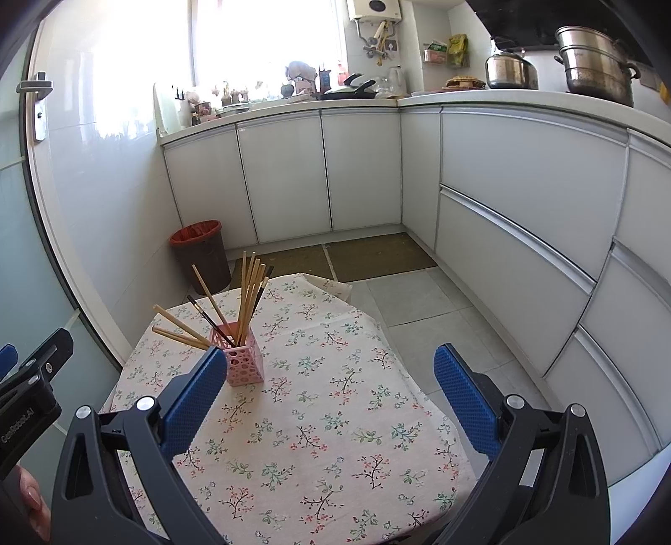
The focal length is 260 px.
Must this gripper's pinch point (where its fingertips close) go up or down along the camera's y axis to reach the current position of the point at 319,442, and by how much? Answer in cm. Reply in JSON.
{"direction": "down", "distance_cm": 21.5}

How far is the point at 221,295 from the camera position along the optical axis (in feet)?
2.178

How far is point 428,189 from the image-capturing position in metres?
1.031

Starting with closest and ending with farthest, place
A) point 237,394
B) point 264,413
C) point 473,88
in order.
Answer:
1. point 264,413
2. point 237,394
3. point 473,88

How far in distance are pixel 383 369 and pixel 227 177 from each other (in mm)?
1124

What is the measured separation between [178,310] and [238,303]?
19.1 centimetres

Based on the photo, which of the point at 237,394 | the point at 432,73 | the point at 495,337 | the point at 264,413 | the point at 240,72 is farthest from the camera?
the point at 240,72

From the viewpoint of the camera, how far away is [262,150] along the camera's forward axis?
1.095 meters

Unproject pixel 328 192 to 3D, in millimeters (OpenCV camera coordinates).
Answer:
(-14, -428, 1270)

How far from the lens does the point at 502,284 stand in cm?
67.8

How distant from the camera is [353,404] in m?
0.388

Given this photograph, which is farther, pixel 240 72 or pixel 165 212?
pixel 240 72

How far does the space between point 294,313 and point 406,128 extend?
103.7cm

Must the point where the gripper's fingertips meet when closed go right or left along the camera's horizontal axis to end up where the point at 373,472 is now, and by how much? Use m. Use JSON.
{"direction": "right", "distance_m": 0.059}

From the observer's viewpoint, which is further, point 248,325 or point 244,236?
point 244,236

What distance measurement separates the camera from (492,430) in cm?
5.6

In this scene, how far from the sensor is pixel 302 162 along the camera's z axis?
1.161 metres

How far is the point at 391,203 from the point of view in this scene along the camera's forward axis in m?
1.355

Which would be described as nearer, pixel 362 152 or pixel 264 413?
pixel 264 413

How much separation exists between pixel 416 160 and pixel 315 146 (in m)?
0.482

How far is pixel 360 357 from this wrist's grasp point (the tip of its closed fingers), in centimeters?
36.5

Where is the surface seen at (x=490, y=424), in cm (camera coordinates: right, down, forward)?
(4.9, 4.6, 5.9)

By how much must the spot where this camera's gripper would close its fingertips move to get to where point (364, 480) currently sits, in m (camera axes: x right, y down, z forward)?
(0.045, 0.247, 0.146)

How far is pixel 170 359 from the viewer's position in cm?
48.7

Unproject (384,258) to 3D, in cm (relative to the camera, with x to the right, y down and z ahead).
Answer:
(26.7, -9.2, 127.2)

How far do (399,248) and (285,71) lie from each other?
48.14 inches

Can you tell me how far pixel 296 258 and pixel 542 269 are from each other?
1121mm
